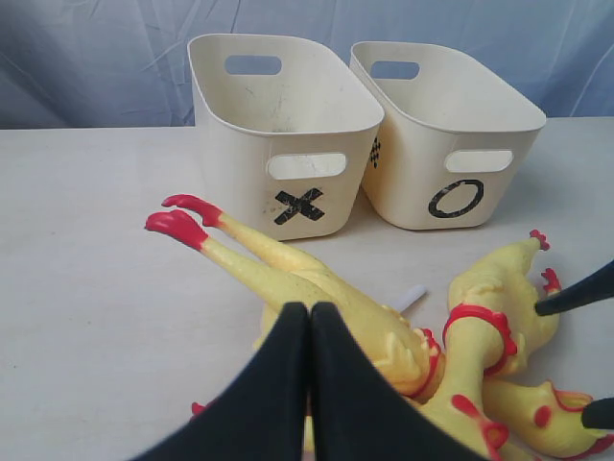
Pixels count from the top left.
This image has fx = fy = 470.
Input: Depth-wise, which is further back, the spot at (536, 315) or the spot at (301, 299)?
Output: Looks like the spot at (536, 315).
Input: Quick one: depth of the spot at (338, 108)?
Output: The spot at (338, 108) sits about 22.7 in away.
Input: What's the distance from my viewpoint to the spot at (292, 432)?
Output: Maybe 2.6 in.
